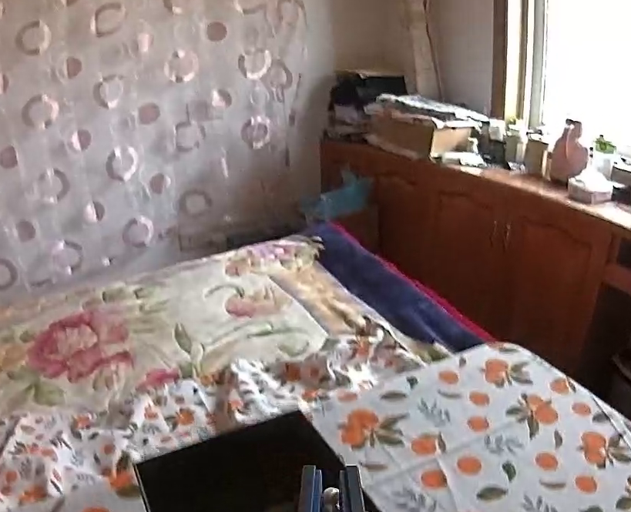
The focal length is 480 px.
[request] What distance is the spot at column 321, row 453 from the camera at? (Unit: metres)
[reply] 0.30
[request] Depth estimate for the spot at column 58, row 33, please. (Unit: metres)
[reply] 1.57
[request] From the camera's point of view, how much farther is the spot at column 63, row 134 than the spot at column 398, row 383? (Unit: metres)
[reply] 1.28
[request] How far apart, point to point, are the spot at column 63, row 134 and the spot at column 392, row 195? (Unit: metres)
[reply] 1.39
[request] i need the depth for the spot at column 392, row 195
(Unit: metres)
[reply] 1.98
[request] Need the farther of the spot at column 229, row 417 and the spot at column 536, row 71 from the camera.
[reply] spot at column 536, row 71
